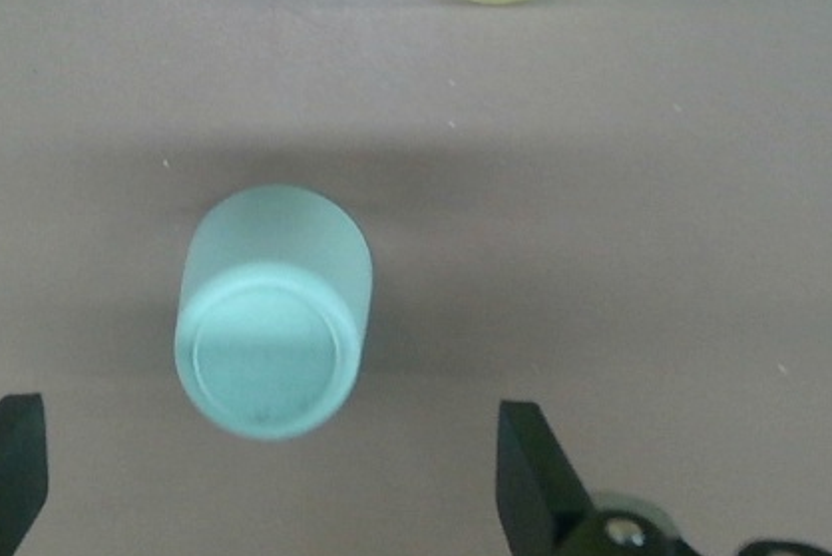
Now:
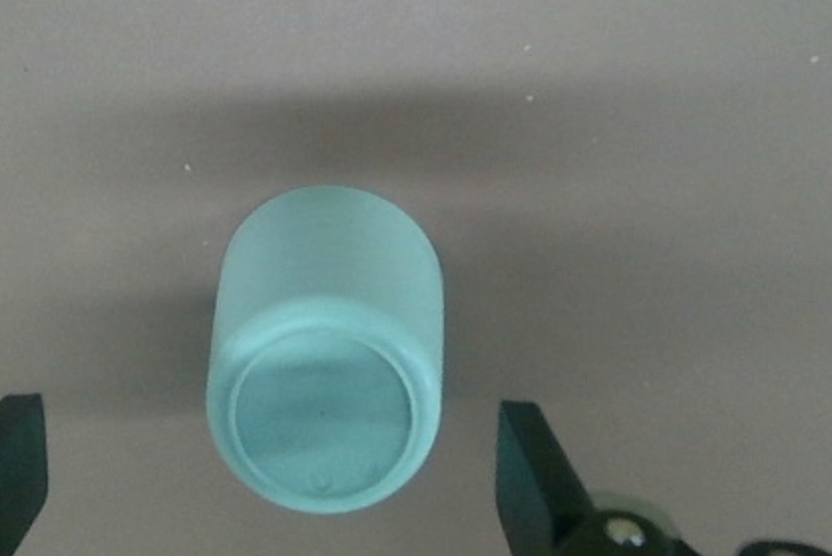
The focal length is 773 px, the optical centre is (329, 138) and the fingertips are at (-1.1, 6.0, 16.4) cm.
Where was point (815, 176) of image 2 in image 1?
[678, 204]
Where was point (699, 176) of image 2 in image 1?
[587, 199]
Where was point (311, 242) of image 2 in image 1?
[263, 224]
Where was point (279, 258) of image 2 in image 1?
[236, 235]
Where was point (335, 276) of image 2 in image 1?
[281, 249]
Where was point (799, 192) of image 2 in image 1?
[665, 217]
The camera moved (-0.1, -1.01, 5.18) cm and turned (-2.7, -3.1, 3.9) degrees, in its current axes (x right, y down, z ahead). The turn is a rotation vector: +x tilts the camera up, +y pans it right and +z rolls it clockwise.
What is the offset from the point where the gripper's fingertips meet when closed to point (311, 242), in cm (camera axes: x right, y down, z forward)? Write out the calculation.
Match in image 1: (263, 224)
Lens distortion: small
Corrected for the turn = (263, 224) rotated by (2.7, 3.1, -3.9) degrees = (310, 190)
Disparity in y = 190 - 242 = -52 px
Pixels from centre = 190 - 138 = 52 px
Depth = (focal length * move down - pixels from centre * move ahead) / disparity = (773 * (-1.01) - 52 * 5.18) / (-52) = (-780.73 - 269.36) / (-52) = -1050.09 / (-52) = 20.2 cm
Right of the camera = (x - centre x) * depth / focal length = (311 - 329) * 20.2 / 773 = -0.5 cm
Down from the camera = (y - centre y) * depth / focal length = (242 - 138) * 20.2 / 773 = 2.7 cm
Offset = (right, down, depth) - fingertips = (-0.5, 2.7, 20.2) - (-1.1, 6.0, 16.4) = (0.6, -3.3, 3.8) cm
If I closed now, would that point be between the fingertips? no
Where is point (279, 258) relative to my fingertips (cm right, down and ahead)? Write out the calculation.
Match in image 1: (236, 235)
Lens distortion: small
Corrected for the turn = (236, 235) rotated by (2.7, 3.1, -3.9) degrees = (284, 202)
Disparity in y = 202 - 258 = -56 px
Pixels from centre = 202 - 138 = 64 px
Depth = (focal length * move down - pixels from centre * move ahead) / disparity = (773 * (-1.01) - 64 * 5.18) / (-56) = (-780.73 - 331.52) / (-56) = -1112.25 / (-56) = 19.9 cm
Right of the camera = (x - centre x) * depth / focal length = (279 - 329) * 19.9 / 773 = -1.3 cm
Down from the camera = (y - centre y) * depth / focal length = (258 - 138) * 19.9 / 773 = 3.1 cm
Offset = (right, down, depth) - fingertips = (-1.3, 3.1, 19.9) - (-1.1, 6.0, 16.4) = (-0.2, -2.9, 3.5) cm
If I closed now, would that point be between the fingertips? no
